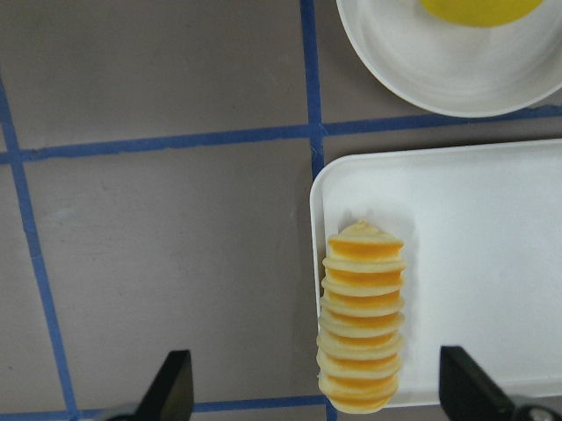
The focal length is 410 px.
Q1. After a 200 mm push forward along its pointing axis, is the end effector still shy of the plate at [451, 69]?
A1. no

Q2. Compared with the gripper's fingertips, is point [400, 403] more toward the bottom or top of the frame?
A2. Point [400, 403] is closer to the bottom edge than the gripper's fingertips.

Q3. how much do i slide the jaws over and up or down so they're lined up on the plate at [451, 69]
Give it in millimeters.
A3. 109 mm to the right and 146 mm up, roughly.

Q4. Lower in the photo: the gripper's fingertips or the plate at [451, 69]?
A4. The gripper's fingertips are lower in the photo.

